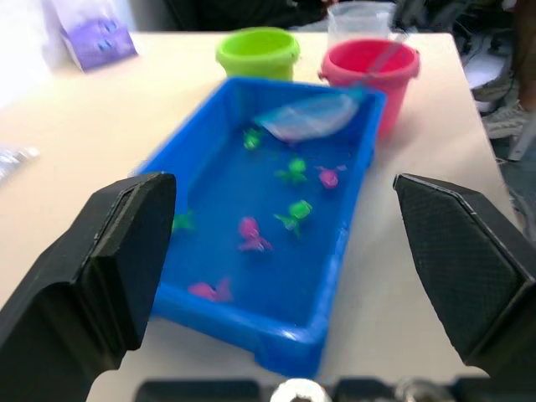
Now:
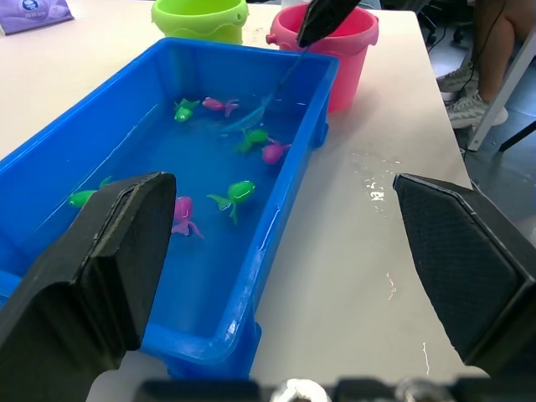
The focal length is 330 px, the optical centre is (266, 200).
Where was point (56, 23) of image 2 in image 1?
[124, 58]
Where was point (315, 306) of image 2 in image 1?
[372, 310]
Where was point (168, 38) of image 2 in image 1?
[233, 77]
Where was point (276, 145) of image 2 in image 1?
[331, 170]
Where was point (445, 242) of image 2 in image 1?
on the gripper
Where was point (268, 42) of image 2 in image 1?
[319, 77]
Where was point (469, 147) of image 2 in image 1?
[510, 157]
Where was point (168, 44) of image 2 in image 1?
[234, 83]
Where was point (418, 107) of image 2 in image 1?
[457, 130]
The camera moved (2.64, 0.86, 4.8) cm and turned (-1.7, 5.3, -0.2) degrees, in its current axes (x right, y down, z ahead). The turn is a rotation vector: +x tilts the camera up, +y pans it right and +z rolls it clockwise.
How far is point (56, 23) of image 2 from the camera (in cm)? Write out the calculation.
Same point in image 1: (124, 58)
Lens distortion: small
Without the rotation = (124, 58) rotated by (1.7, -5.3, 0.2) degrees = (84, 39)
Disparity in x = 84 - 56 = 28 px
Pixels from centre = 84 - 266 = -182 px
Depth = (focal length * move right - pixels from centre * move ahead) / disparity = (330 * 2.64 - (-182) * 4.8) / 28 = (871.2 - (-873.6)) / 28 = 1744.8 / 28 = 62.3 cm
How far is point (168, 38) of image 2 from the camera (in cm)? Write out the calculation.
Same point in image 1: (233, 77)
Lens distortion: small
Without the rotation = (233, 77) rotated by (1.7, -5.3, 0.2) degrees = (202, 64)
Disparity in x = 202 - 168 = 34 px
Pixels from centre = 202 - 266 = -64 px
Depth = (focal length * move right - pixels from centre * move ahead) / disparity = (330 * 2.64 - (-64) * 4.8) / 34 = (871.2 - (-307.2)) / 34 = 1178.4 / 34 = 34.7 cm
